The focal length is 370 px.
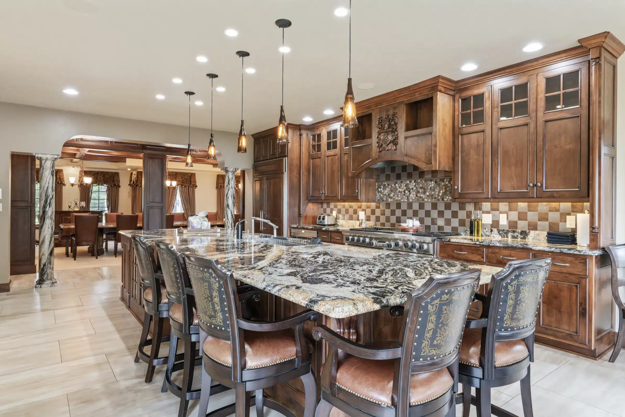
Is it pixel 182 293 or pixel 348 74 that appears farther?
pixel 348 74

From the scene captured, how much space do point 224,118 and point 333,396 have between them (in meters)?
5.40

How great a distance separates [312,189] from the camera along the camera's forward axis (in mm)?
6380

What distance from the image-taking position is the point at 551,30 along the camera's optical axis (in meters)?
2.97

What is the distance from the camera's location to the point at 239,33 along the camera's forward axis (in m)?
3.10

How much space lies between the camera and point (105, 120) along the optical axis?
596cm

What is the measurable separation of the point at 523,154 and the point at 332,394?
10.7ft

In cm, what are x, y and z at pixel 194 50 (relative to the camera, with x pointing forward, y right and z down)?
(344, -111, -148)

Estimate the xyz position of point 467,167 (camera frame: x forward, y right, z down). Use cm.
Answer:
(410, 173, -46)

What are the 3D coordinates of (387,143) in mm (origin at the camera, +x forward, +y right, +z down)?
(4739, 975, -837)

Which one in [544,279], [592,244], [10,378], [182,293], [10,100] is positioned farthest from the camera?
[10,100]

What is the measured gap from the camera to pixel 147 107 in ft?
17.8

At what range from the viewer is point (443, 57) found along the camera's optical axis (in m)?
3.54

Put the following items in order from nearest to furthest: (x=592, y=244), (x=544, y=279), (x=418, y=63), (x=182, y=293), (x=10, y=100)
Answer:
(x=544, y=279) < (x=182, y=293) < (x=592, y=244) < (x=418, y=63) < (x=10, y=100)

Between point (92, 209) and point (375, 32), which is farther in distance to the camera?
point (92, 209)

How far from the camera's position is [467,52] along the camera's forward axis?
3.42 m

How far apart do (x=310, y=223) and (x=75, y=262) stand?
17.7ft

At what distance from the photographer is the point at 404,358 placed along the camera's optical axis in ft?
3.92

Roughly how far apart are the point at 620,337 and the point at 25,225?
8241 millimetres

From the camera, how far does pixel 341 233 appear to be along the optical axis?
17.6 ft

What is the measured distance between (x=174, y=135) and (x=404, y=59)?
4.52 metres

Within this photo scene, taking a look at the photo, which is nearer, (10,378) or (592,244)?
(10,378)

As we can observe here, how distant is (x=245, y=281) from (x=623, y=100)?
376 centimetres
